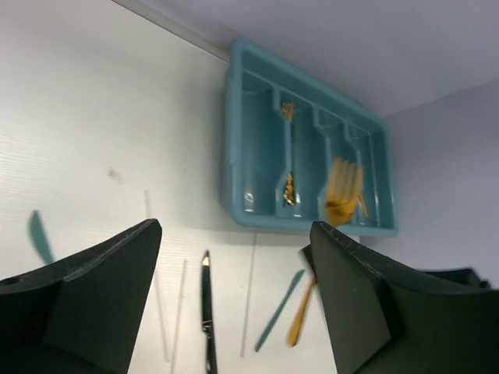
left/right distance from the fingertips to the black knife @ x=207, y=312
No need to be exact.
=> 5 centimeters to the left
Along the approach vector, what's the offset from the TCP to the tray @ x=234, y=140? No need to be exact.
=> about 24 centimeters
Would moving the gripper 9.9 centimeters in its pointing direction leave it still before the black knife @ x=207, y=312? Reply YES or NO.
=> NO
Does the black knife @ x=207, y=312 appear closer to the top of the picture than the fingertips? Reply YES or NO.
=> NO
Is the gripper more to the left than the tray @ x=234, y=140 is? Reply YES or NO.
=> NO
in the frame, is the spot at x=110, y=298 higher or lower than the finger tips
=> lower
